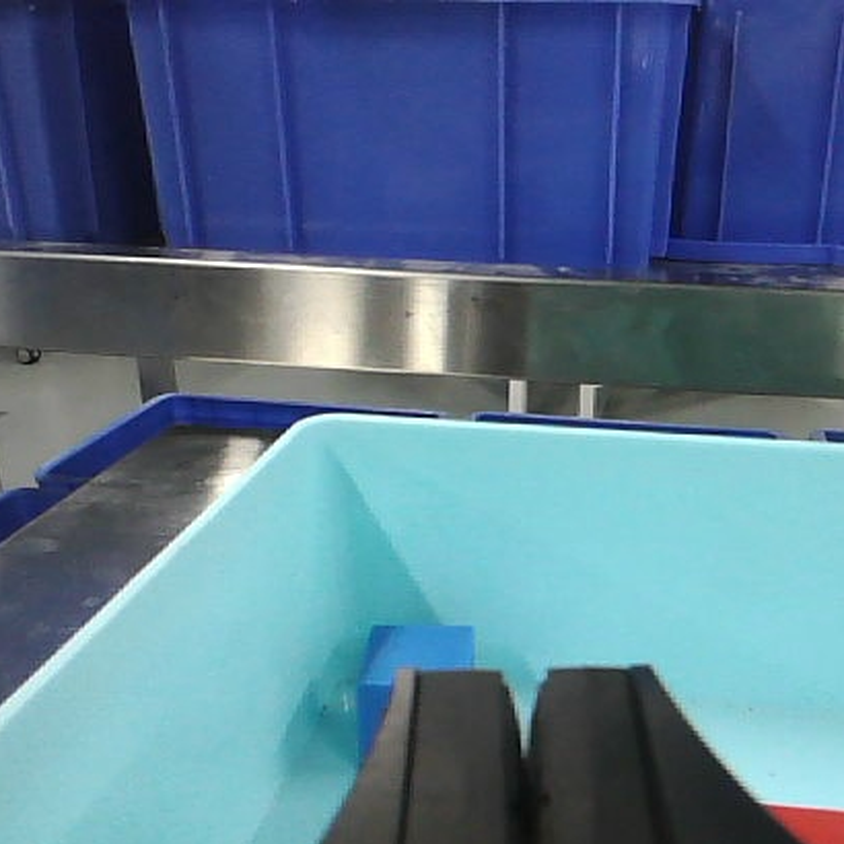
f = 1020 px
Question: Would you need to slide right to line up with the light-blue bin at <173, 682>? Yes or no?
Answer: No

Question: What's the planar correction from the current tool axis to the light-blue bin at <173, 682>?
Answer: Left: 8.7cm, down: 7.4cm

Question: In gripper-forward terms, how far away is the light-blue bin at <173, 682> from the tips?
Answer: 11.9cm

